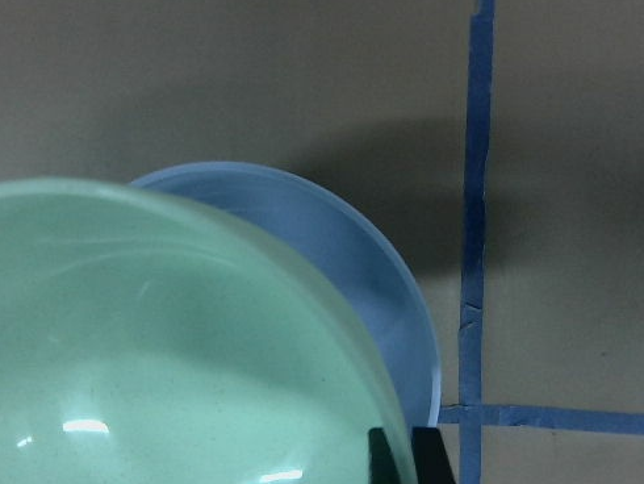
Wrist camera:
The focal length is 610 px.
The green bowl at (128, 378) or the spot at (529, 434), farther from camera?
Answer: the spot at (529, 434)
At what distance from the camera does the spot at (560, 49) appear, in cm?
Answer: 24.8 cm
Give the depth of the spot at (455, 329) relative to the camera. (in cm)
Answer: 27.0 cm
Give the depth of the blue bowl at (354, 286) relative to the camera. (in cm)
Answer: 25.6 cm
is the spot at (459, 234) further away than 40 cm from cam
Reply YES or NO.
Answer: NO
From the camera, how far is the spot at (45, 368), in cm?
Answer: 18.8 cm
